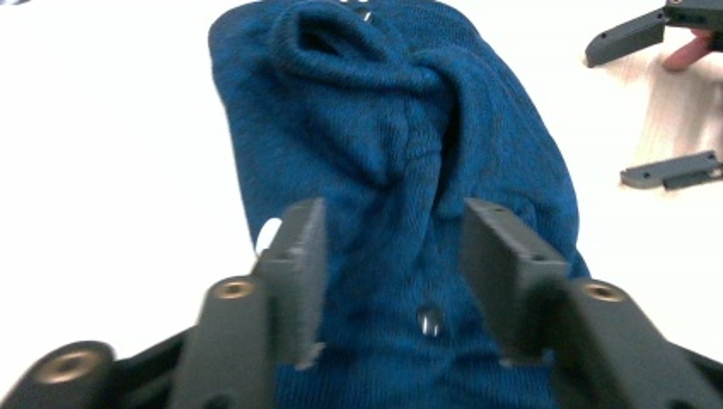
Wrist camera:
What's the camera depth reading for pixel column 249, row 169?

19.5 cm

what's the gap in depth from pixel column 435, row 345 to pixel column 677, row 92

8.1 cm

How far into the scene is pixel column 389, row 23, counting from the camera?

20.8 cm

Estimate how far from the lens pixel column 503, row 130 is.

19.8 cm

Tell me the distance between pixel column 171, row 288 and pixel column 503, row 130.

18.9 cm

